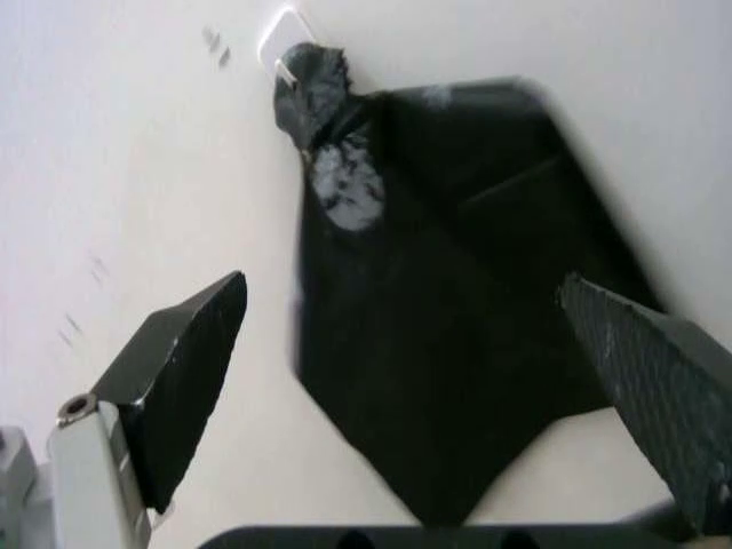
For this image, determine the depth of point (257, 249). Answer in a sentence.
The depth is 0.427 m.
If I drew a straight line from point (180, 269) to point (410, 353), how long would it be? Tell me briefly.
Close to 0.289 m.
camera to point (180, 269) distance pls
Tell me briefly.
Depth: 0.456 m.
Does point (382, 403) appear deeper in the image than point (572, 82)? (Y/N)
Y.
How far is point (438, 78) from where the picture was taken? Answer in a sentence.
Point (438, 78) sits about 0.333 m away.
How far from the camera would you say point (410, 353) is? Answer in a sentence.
The depth is 0.393 m.
